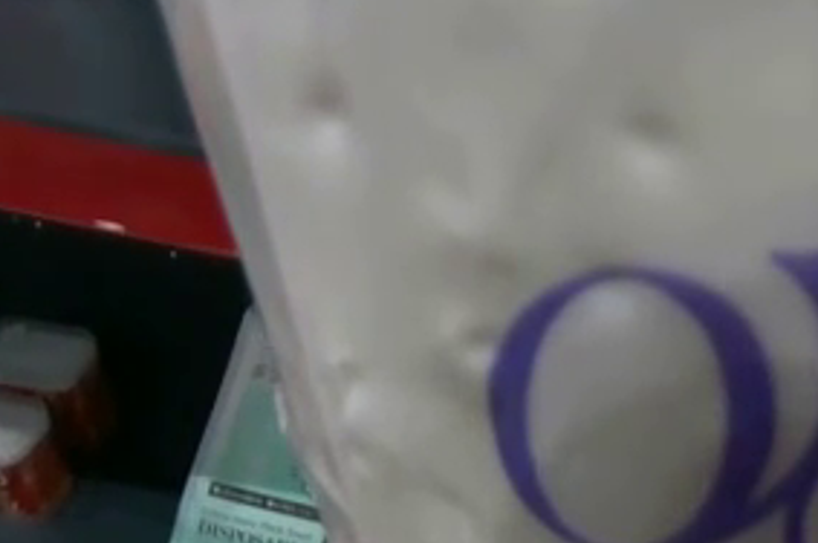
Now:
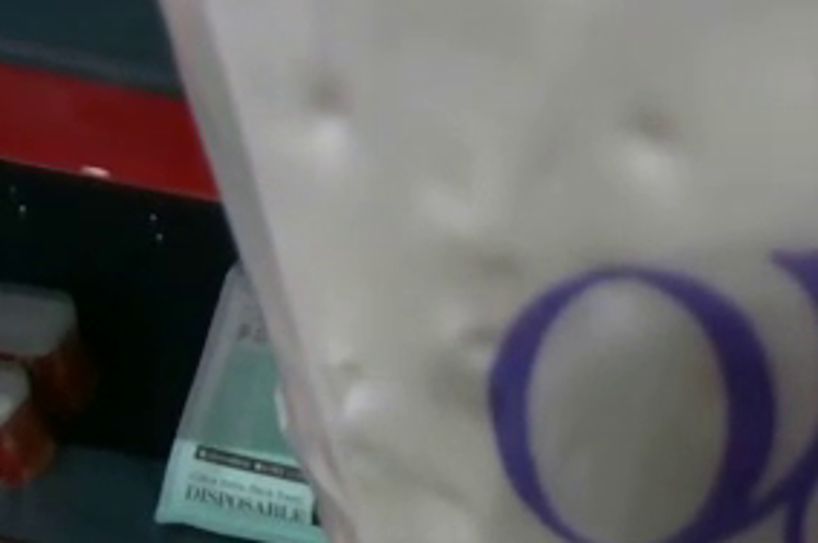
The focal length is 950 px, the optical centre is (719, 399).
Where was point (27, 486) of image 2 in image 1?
[43, 519]
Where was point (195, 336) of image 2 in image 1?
[210, 373]
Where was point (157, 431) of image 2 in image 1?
[172, 467]
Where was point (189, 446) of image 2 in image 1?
[203, 482]
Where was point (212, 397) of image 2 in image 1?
[227, 434]
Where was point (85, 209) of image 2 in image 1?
[105, 255]
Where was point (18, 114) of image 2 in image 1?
[54, 177]
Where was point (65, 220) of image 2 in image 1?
[88, 261]
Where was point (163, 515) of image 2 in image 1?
out of view
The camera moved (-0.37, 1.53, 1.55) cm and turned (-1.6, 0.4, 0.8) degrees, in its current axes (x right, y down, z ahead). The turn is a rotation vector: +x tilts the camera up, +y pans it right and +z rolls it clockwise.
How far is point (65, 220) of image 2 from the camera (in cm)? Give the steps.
Same point in image 1: (88, 261)
Lens distortion: small
Corrected for the turn = (88, 261) rotated by (1.6, -0.4, -0.8) degrees = (74, 242)
Parallax in y = 242 - 220 = 22 px
Pixels from centre = 242 - 399 = -157 px
Depth = (focal length * move down - pixels from centre * move ahead) / parallax = (950 * 1.53 - (-157) * 1.55) / 22 = (1453.5 - (-243.35)) / 22 = 1696.85 / 22 = 77.1 cm
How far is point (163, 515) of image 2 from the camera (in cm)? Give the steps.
Same point in image 1: out of view, so can't triangulate
Estimated depth ~ 71.6 cm
